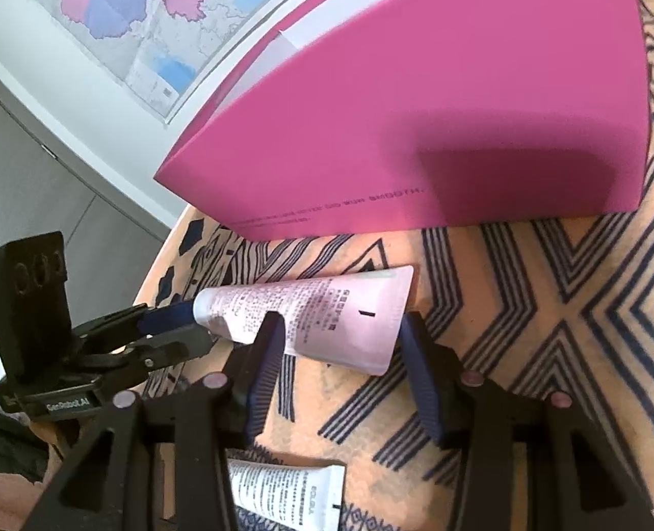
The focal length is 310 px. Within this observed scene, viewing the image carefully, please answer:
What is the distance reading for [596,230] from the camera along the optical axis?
0.292 ft

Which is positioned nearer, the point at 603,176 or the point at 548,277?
the point at 603,176

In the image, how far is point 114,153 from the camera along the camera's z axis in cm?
97.7

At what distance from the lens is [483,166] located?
0.098m

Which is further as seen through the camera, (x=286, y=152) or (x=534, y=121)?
(x=286, y=152)

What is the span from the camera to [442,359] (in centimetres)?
8.7

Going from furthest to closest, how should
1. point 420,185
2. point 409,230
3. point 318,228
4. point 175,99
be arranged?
point 175,99 > point 318,228 > point 409,230 > point 420,185

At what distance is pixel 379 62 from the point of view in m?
0.074

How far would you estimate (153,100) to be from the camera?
1.908ft

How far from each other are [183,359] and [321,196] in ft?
0.387

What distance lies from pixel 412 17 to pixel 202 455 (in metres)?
0.112

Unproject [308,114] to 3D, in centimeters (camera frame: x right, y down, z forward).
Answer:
(-0.7, -5.4, 10.4)

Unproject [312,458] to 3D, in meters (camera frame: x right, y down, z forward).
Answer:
(-0.008, 0.090, 0.126)

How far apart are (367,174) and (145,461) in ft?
0.420

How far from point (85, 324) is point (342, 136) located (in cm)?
24.4

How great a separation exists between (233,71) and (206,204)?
0.496 feet

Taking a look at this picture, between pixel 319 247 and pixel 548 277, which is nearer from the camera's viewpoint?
pixel 548 277

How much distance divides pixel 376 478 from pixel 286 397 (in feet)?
0.228

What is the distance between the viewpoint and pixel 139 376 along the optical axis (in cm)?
14.1

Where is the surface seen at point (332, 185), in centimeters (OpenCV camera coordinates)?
(0.2, -3.8, 14.5)

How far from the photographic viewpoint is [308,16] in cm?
26.4

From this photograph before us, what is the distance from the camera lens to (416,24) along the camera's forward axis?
0.059m

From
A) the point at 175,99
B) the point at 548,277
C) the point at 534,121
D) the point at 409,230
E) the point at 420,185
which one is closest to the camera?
the point at 534,121
